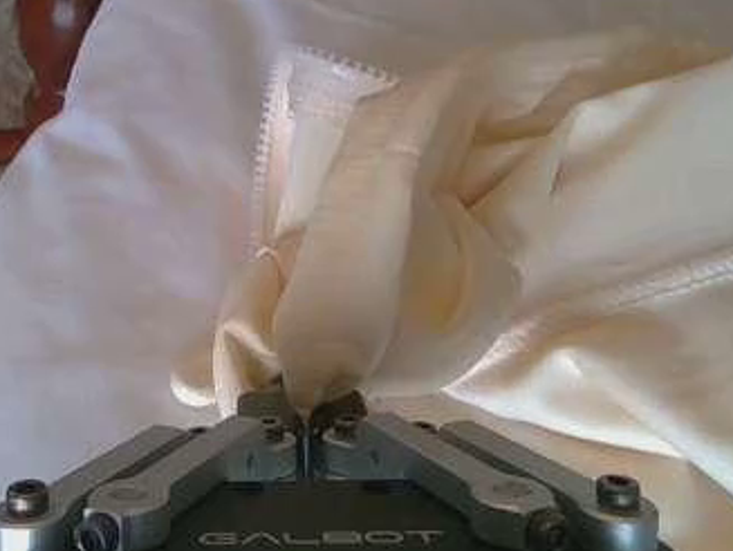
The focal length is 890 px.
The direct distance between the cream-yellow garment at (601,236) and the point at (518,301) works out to 2.9cm.
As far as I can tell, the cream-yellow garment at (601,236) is 24.4cm from the camera.
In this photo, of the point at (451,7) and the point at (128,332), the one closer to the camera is the point at (128,332).
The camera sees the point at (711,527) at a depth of 22.3cm.
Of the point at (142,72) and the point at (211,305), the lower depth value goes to the point at (211,305).
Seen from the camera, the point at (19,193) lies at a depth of 25.0cm.
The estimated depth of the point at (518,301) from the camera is 23.7cm.
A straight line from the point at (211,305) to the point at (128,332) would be 2.4cm long.
